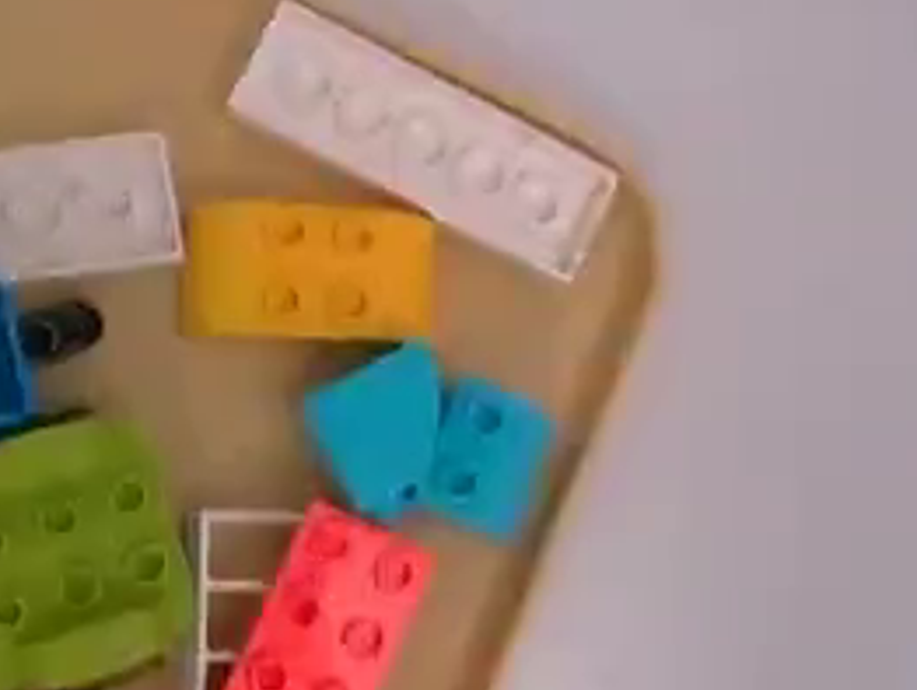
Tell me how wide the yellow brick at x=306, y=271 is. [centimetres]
Approx. 3.3 cm.

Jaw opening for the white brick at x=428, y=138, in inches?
Approx. 1.3 in.

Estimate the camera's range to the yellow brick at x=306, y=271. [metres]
Approx. 0.326 m.

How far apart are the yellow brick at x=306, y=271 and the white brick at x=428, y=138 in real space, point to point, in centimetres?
Approx. 4.7 cm.

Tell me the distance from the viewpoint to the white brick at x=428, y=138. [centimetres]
Approx. 34.1 cm.

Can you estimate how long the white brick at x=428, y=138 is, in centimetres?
Approx. 9.6 cm.

